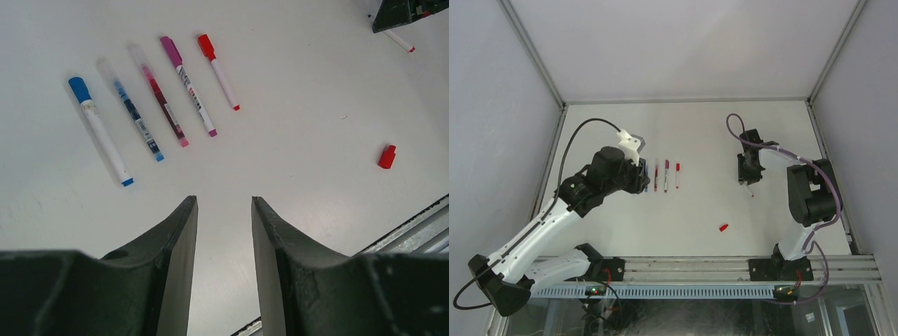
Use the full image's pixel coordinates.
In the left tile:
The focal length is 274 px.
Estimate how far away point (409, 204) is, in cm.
39.5
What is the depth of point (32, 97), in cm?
32.6
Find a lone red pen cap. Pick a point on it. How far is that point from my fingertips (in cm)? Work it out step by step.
Where the fingertips would meet: pixel (222, 202), depth: about 14.9 cm
Lone red pen cap: pixel (386, 156), depth: about 38.6 cm
Forward = object depth - fingertip depth = 38.6 - 14.9 = 23.7 cm
Right of the fingertips: about 22.9 cm
Down from the fingertips: about -3.6 cm
Total distance = sqrt(forward^2 + right^2 + down^2) = sqrt(23.7^2 + 22.9^2 + (-3.6)^2) = 33.2 cm
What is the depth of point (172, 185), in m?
0.347
